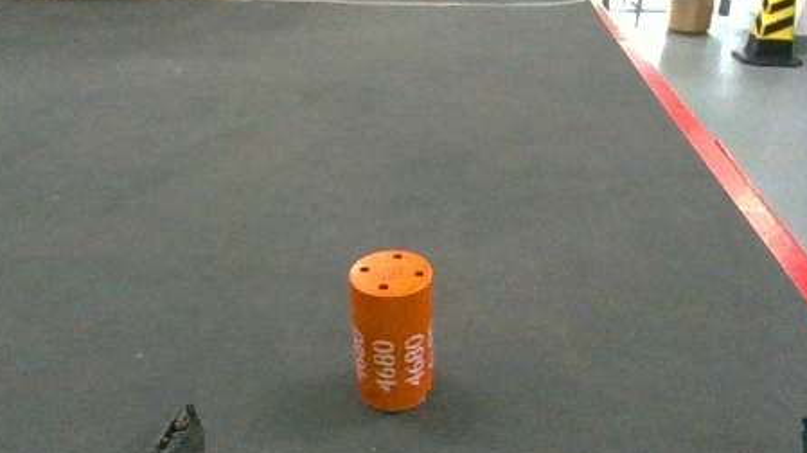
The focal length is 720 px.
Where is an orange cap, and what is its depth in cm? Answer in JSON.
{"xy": [392, 331], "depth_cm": 37.3}
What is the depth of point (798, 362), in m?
0.443
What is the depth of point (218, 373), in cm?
42.8
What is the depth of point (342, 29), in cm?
120.0
